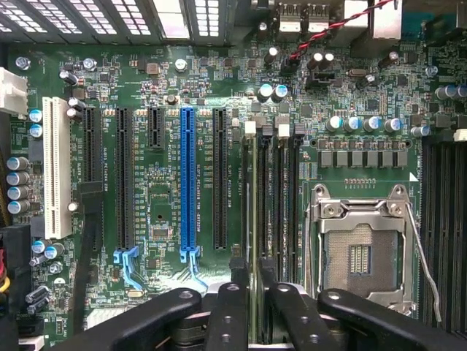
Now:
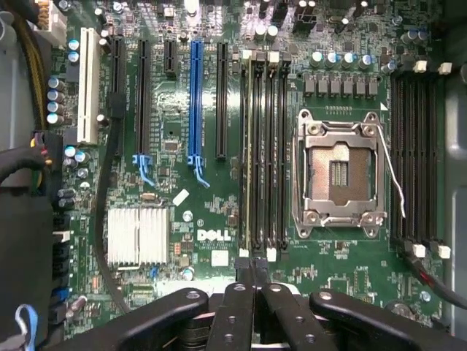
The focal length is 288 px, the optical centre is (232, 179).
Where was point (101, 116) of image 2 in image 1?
[74, 205]
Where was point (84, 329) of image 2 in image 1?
out of view
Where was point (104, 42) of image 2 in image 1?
[73, 112]
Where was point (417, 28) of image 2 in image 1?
[455, 80]
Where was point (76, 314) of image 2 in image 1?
out of view
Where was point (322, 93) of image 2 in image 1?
[340, 166]
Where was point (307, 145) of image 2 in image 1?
[323, 230]
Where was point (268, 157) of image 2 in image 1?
[276, 245]
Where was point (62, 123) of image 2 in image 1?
[28, 209]
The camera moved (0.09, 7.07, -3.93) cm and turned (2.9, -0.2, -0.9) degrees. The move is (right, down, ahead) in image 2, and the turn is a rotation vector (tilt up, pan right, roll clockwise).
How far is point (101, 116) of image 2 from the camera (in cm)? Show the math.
In image 1: (74, 205)
Lens distortion: small
Corrected for the turn = (74, 205) rotated by (-2.9, 0.2, 0.9) degrees = (74, 217)
Parallax in y = 217 - 116 = 101 px
Pixels from centre = 217 - 179 = 38 px
Depth = (focal length * move down - pixels from centre * move ahead) / parallax = (288 * 7.07 - 38 * (-3.93)) / 101 = (2036.16 - (-149.34)) / 101 = 2185.5 / 101 = 21.6 cm
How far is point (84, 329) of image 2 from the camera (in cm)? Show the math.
In image 1: out of view, so can't triangulate
Depth ≈ 22.3 cm
